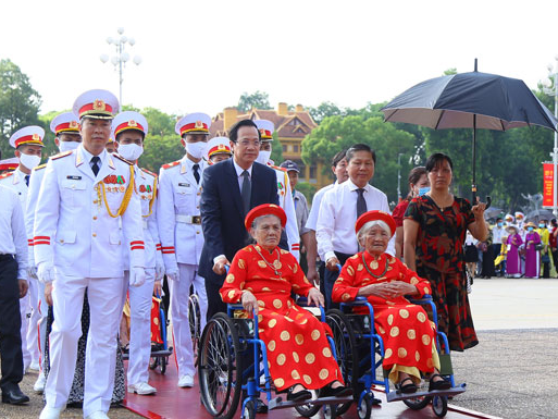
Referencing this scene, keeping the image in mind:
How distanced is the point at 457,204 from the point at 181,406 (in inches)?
99.5

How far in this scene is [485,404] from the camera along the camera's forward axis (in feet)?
22.4

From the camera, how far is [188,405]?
22.5ft

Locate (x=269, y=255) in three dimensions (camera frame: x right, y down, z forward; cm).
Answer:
(-7, 31, 640)

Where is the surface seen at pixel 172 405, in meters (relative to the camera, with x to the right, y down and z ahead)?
(-0.76, 1.41, 6.85)

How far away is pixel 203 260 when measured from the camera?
6930mm

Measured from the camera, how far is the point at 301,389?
5894 mm

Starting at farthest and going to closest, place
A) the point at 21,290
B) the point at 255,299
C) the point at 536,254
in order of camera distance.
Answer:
1. the point at 536,254
2. the point at 21,290
3. the point at 255,299

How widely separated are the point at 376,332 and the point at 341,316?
26 cm

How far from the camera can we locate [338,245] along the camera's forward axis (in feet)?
24.5

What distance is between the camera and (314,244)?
8.37 metres

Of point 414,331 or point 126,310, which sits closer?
point 414,331

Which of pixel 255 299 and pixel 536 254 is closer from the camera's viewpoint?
pixel 255 299

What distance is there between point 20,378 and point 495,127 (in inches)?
173

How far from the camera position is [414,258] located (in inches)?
277

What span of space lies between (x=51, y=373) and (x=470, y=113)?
3873 mm

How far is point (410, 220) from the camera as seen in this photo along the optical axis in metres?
7.05

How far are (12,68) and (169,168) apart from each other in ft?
210

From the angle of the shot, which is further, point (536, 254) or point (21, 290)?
point (536, 254)

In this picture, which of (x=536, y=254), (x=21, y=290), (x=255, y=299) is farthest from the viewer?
(x=536, y=254)

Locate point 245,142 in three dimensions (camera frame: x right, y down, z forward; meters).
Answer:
(-0.24, -0.48, 6.83)

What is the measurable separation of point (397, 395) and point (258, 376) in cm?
94

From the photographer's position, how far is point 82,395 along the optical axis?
22.5ft
